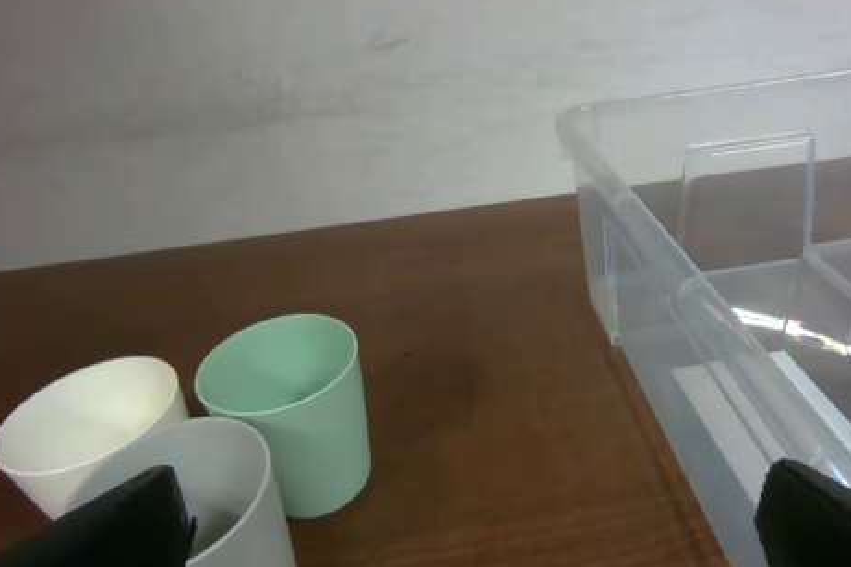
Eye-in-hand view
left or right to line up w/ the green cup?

Left

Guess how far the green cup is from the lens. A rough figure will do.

~328 mm

